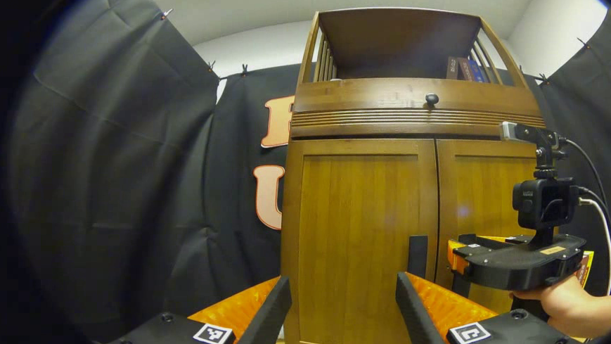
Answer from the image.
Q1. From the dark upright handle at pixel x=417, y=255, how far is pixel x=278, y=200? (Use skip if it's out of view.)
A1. 82.9 centimetres

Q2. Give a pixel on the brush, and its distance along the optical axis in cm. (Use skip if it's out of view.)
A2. skip

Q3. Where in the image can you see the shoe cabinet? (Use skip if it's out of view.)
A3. x=414, y=115

